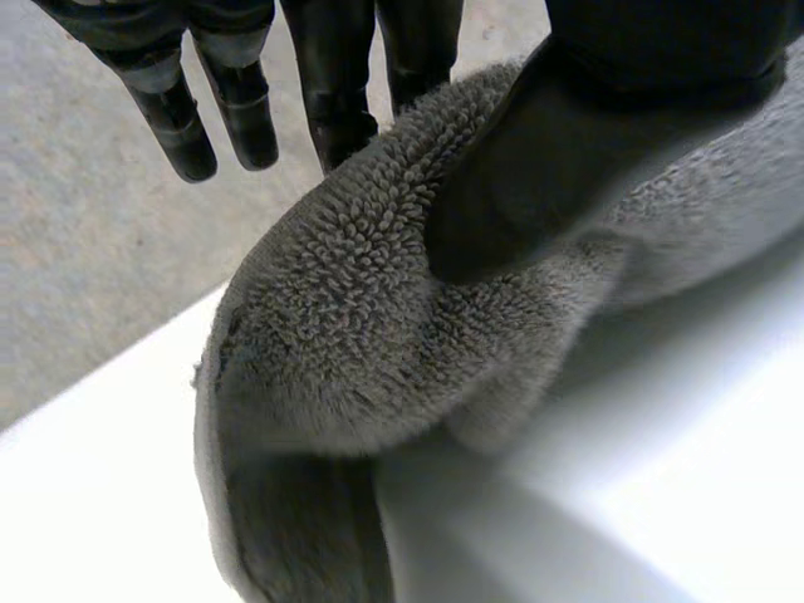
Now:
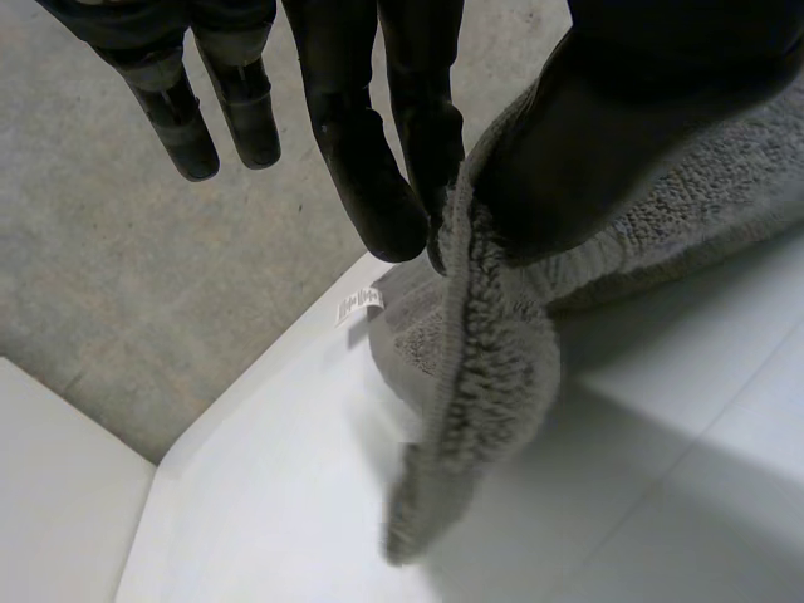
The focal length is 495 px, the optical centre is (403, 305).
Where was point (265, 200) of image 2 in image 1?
[100, 228]
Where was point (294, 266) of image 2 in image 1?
[122, 300]
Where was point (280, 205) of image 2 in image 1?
[117, 235]
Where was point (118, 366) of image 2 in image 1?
out of view
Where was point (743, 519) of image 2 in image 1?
out of view
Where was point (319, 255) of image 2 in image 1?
[153, 293]
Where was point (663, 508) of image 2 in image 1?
out of view
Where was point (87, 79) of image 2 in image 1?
out of view
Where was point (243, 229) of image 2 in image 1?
[68, 253]
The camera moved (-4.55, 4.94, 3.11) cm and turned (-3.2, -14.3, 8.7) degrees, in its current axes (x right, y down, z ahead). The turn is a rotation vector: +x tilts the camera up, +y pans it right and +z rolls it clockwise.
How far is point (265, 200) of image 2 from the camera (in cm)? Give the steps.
Same point in image 1: (100, 228)
Lens distortion: small
With the camera's turn undone = (100, 228) rotated by (3.2, 14.3, -8.7) degrees = (239, 243)
Parallax in y = 243 − 200 = 43 px
Pixels from centre = 243 − 305 = -62 px
Depth = (focal length × move down − pixels from centre × move ahead) ÷ parallax = (495 × 4.94 − (-62) × 3.11) ÷ 43 = (2445.3 − (-192.82)) ÷ 43 = 2638.12 ÷ 43 = 61.4 cm
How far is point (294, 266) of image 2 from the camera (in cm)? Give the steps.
Same point in image 1: (122, 300)
Lens distortion: small
With the camera's turn undone = (122, 300) rotated by (3.2, 14.3, -8.7) degrees = (268, 304)
Parallax in y = 304 − 266 = 38 px
Pixels from centre = 304 − 305 = -1 px
Depth = (focal length × move down − pixels from centre × move ahead) ÷ parallax = (495 × 4.94 − (-1) × 3.11) ÷ 38 = (2445.3 − (-3.11)) ÷ 38 = 2448.41 ÷ 38 = 64.4 cm
